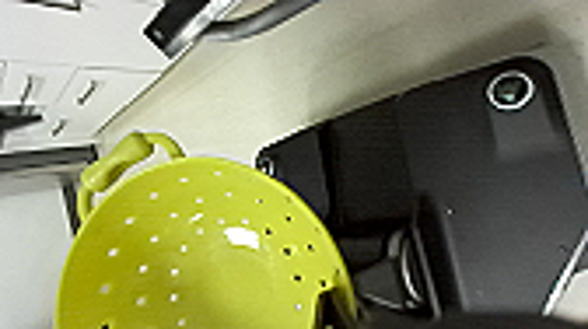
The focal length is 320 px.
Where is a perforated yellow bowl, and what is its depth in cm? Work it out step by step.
Location: (204, 253)
Endpoints: (75, 243), (330, 243)
Span in pixels = 330 - 75 = 255 px
Real span ~ 12.8 cm
Distance = focal length * real span / span in pixels = 320 * 12.8 / 255 = 16.1 cm
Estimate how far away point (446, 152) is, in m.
0.52
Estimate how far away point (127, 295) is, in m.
0.17
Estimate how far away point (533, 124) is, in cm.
44.4
